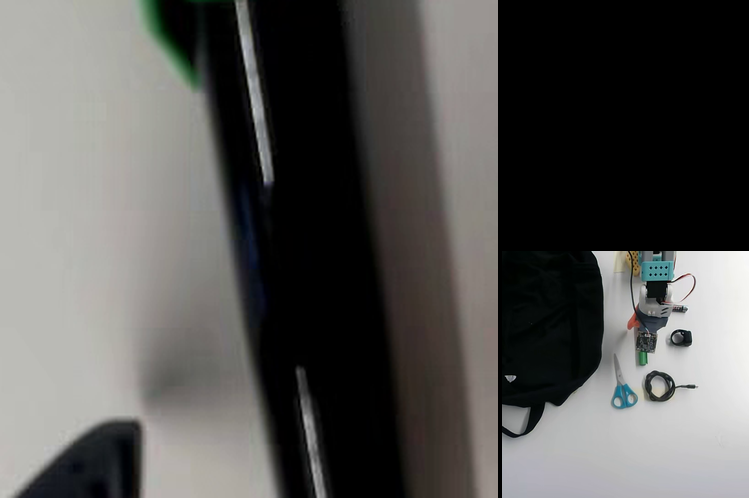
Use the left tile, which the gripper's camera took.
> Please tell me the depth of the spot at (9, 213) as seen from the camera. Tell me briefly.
11.0 centimetres from the camera.
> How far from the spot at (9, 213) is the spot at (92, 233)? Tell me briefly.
It's about 0.6 centimetres.
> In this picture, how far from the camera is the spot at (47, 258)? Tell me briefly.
11.2 centimetres or so.
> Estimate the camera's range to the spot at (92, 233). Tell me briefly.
11.0 centimetres, roughly.
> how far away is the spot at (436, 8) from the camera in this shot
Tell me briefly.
That's 10.1 centimetres.
